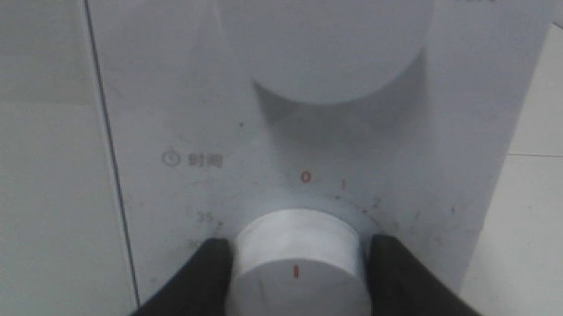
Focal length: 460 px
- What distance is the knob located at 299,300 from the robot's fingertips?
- 0.4 in
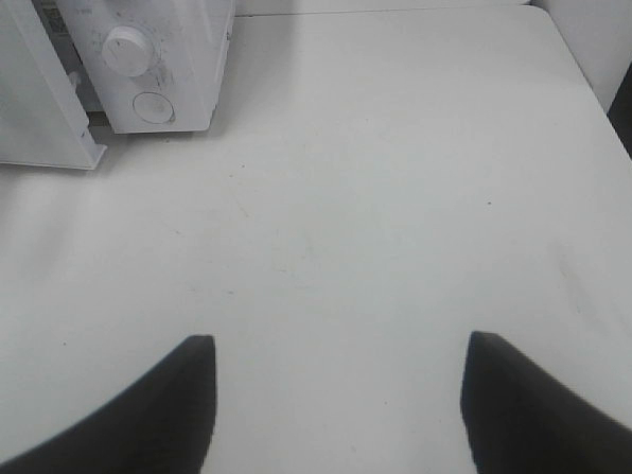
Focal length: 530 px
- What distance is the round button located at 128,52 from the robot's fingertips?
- 15.6 in
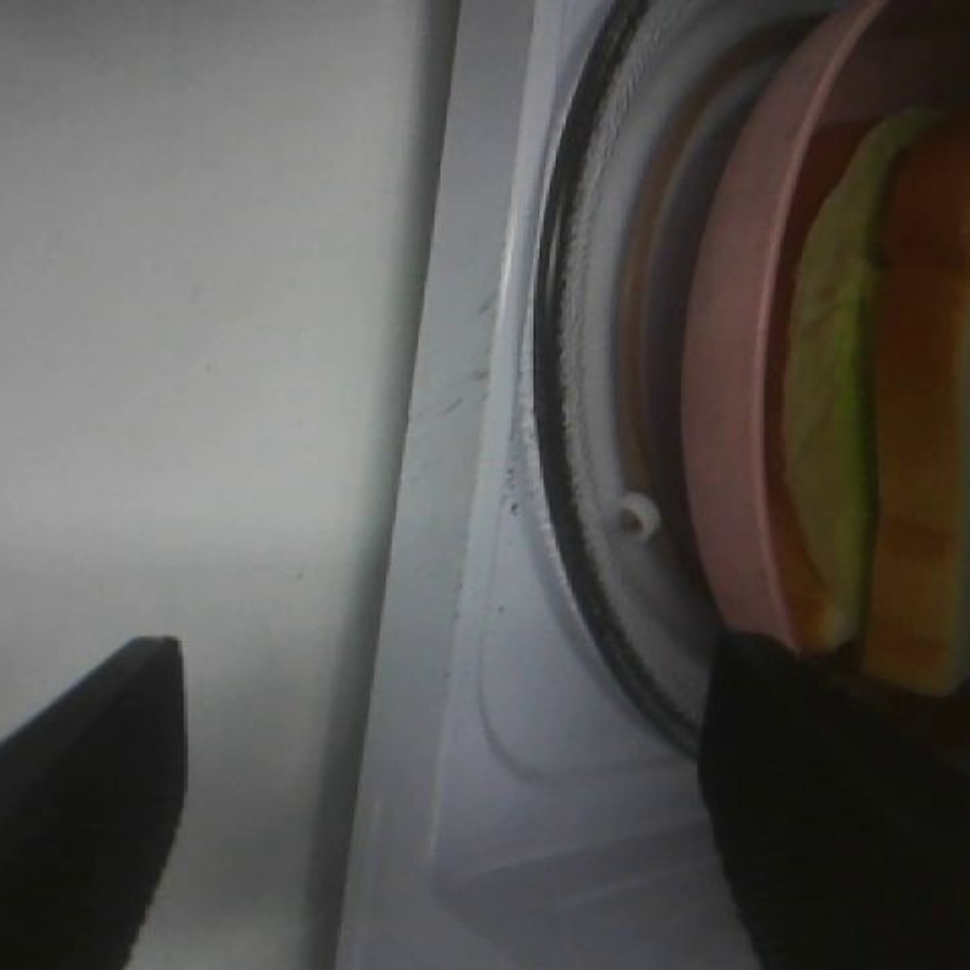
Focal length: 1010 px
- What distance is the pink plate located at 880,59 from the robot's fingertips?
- 8.9 in
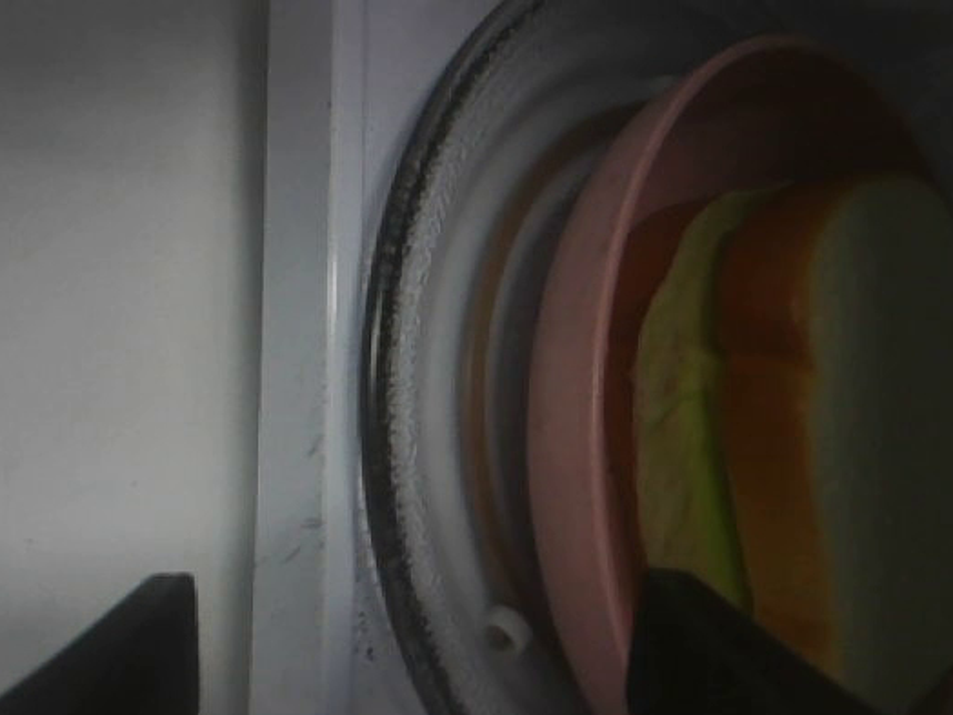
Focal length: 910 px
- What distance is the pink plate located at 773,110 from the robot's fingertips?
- 8.4 in
